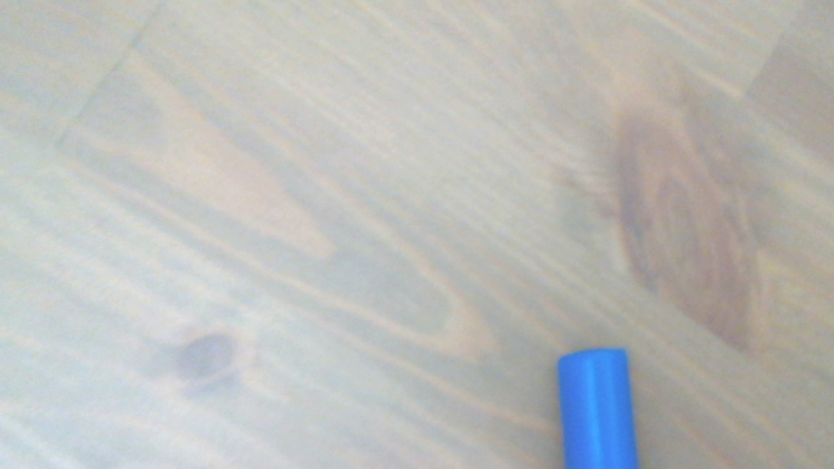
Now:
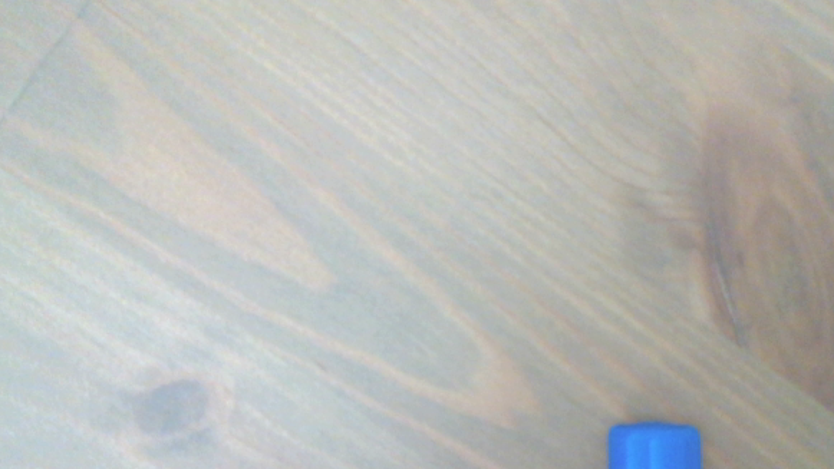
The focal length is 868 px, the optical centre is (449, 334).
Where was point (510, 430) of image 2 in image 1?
[476, 365]
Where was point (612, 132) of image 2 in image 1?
[547, 128]
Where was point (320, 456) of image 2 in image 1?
[327, 391]
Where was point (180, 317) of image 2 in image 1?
[209, 283]
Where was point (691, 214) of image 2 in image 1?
[610, 191]
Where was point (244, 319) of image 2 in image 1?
[262, 283]
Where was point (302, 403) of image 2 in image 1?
[310, 349]
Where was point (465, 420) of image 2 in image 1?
[441, 358]
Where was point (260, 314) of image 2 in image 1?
[274, 279]
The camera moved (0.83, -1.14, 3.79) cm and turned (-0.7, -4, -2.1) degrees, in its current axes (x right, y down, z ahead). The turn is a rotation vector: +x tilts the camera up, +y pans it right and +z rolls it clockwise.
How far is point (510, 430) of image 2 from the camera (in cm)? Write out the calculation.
Same point in image 1: (476, 365)
Lens distortion: small
With the camera's turn undone = (476, 365) rotated by (0.7, 4, 2.1) degrees = (536, 357)
Disparity in y = 357 - 430 = -73 px
Pixels from centre = 357 - 334 = 23 px
Depth = (focal length · move down - pixels from centre · move ahead) / disparity = (868 · (-1.14) - 23 · 3.79) / (-73) = (-989.52 - 87.17) / (-73) = -1076.69 / (-73) = 14.7 cm
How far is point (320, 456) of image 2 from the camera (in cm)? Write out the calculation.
Same point in image 1: (327, 391)
Lens distortion: small
With the camera's turn undone = (327, 391) rotated by (0.7, 4, 2.1) degrees = (387, 377)
Disparity in y = 377 - 456 = -79 px
Pixels from centre = 377 - 334 = 43 px
Depth = (focal length · move down - pixels from centre · move ahead) / disparity = (868 · (-1.14) - 43 · 3.79) / (-79) = (-989.52 - 162.97) / (-79) = -1152.49 / (-79) = 14.6 cm
